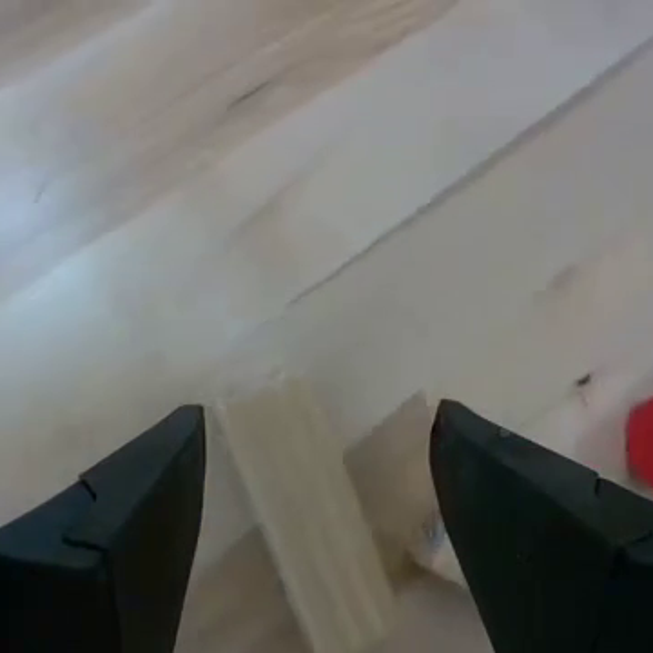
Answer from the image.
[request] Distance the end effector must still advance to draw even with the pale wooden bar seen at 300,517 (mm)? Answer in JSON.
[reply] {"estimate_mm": 35}
